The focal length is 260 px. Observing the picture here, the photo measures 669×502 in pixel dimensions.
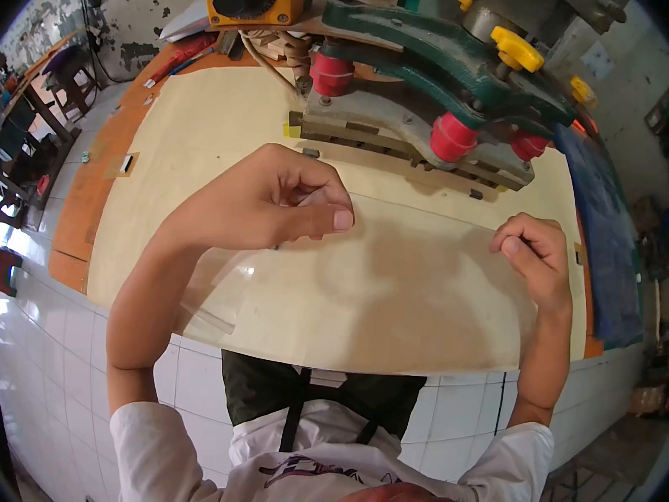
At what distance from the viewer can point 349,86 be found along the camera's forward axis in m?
0.21

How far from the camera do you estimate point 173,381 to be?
38.07 inches

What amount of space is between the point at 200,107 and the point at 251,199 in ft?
1.12

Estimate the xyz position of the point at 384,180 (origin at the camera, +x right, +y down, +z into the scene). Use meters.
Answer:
(0.068, -0.096, 0.341)

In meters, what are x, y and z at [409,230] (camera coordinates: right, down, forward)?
(0.098, -0.027, 0.330)

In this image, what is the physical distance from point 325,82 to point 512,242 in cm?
20.9

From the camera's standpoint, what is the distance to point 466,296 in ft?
1.03

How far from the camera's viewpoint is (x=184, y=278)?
0.21m

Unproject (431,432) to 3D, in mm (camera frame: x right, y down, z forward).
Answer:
(500, 926, 1019)

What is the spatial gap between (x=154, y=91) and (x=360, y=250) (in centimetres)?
53.3

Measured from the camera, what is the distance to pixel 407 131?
21.1cm

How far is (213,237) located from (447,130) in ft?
0.62

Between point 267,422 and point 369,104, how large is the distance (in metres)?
0.54

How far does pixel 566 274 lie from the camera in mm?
172

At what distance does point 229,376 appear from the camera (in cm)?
48.9

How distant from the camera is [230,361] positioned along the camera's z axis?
504 mm

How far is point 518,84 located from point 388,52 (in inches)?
4.30

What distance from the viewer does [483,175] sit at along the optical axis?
248 millimetres
